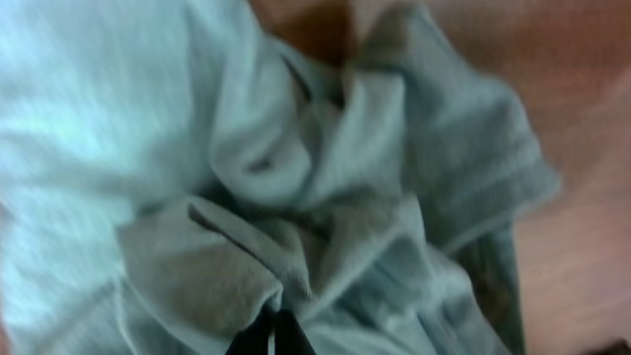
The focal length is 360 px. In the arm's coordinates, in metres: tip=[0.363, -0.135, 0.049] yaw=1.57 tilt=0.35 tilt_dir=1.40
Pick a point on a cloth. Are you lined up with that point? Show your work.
Cloth: at (231, 179)
Going straight down, the gripper lands at: (226, 223)
Error right in the picture ≈ 0.000 m
Error up in the picture ≈ 0.024 m
Picture right, in the arm's axes = (cos(yaw), sin(yaw)) = (cos(1.57), sin(1.57)) = (0.001, 1.000)
Picture up, in the arm's axes = (-sin(yaw), cos(yaw)) = (-1.000, 0.001)
Move = error right × picture right + error up × picture up = 0.000 × (0.001, 1.000) + 0.024 × (-1.000, 0.001) = (-0.024, 0.000) m
Goal = tip + move = (0.363, -0.135) + (-0.024, 0.000) = (0.339, -0.135) m
Distance to move = √((-0.024)² + 0.000²) = 0.024 m
Lined up (within 0.02 m)? 0.024 ≥ 0.02, so no
